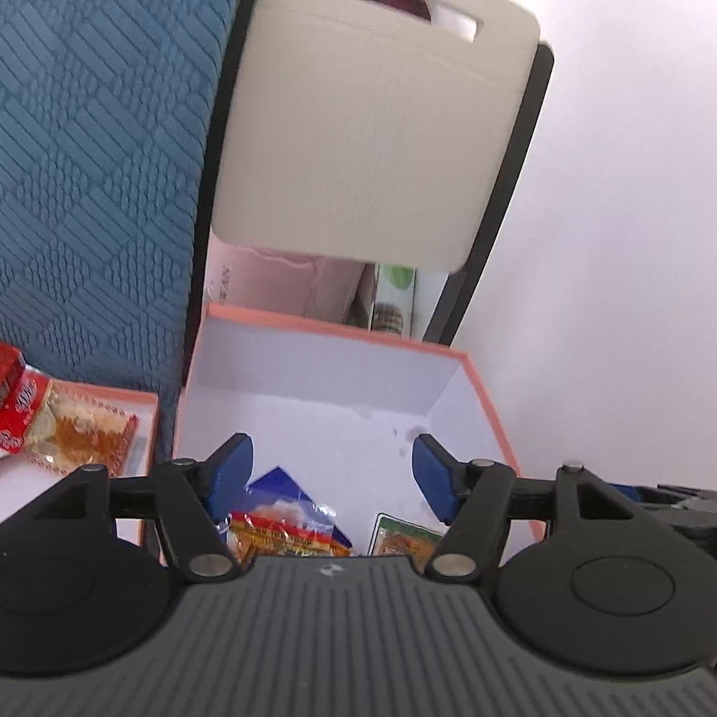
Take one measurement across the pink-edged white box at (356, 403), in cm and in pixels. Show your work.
Physical size ≈ 19.4 cm
Edge pixels: (334, 510), (371, 332)
Apparent size = √((371 - 334)² + (510 - 332)²) = 182 px
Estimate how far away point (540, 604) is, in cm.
4.8
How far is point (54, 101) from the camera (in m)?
0.230
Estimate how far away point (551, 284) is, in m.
0.538
